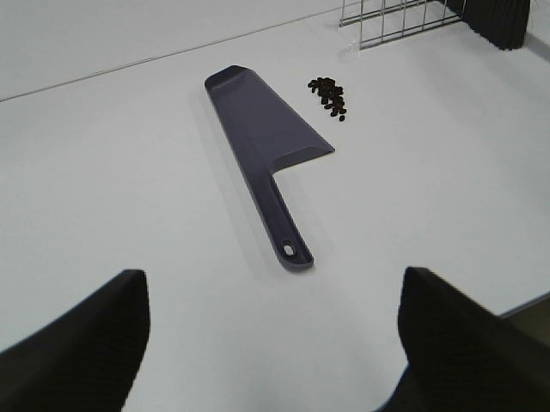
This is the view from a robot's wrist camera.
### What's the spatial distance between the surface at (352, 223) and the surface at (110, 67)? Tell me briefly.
Roughly 48.2cm.

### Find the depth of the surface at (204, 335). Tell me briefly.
Depth: 37.8cm.

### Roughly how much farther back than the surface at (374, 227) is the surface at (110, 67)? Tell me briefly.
Around 24.9cm, I think.

